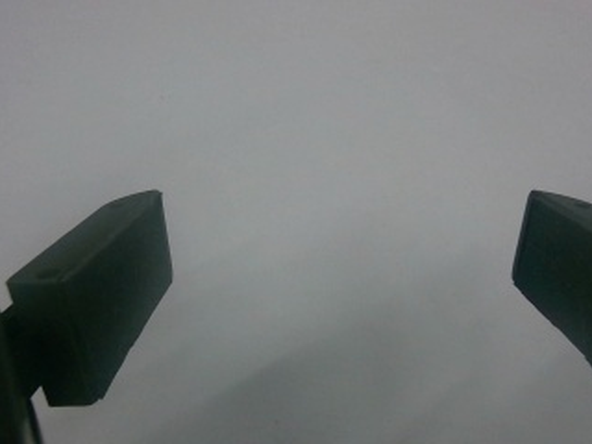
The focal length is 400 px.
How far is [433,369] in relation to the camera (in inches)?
4.73

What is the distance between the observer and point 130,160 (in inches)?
7.58

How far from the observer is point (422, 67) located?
0.238 metres

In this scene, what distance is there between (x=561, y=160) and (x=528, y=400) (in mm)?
119

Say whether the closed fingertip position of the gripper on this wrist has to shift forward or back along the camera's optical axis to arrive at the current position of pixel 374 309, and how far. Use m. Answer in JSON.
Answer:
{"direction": "forward", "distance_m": 0.024}

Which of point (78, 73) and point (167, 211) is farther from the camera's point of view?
point (78, 73)

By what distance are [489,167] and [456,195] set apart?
0.026 meters

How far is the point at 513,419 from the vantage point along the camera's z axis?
0.109m

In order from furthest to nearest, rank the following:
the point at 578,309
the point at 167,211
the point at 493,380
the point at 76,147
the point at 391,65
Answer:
the point at 391,65 → the point at 76,147 → the point at 167,211 → the point at 493,380 → the point at 578,309

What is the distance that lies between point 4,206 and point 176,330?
104 mm

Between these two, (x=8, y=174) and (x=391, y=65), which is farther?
(x=391, y=65)

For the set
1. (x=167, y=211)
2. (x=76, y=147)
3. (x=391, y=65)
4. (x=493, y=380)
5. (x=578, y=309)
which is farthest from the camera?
(x=391, y=65)

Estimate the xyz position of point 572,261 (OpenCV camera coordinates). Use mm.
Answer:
(55, 8, 77)

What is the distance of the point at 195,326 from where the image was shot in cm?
13.5

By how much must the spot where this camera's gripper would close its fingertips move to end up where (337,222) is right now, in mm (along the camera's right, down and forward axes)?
(2, -2, 50)

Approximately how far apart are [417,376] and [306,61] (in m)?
0.197

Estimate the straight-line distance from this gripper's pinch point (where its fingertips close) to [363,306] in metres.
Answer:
0.037

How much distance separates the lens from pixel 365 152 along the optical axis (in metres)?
0.189

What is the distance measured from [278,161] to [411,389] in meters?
0.113

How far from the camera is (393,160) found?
185 millimetres

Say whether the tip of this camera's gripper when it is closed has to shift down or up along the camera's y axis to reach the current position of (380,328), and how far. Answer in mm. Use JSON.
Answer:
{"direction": "down", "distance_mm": 33}

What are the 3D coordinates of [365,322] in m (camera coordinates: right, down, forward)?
(0.023, 0.033, 0.132)

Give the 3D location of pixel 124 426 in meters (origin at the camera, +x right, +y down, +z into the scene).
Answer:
(-0.048, 0.058, 0.115)

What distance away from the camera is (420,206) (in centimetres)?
16.5

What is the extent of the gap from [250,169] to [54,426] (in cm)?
11.7

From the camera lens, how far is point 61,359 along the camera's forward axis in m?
0.067
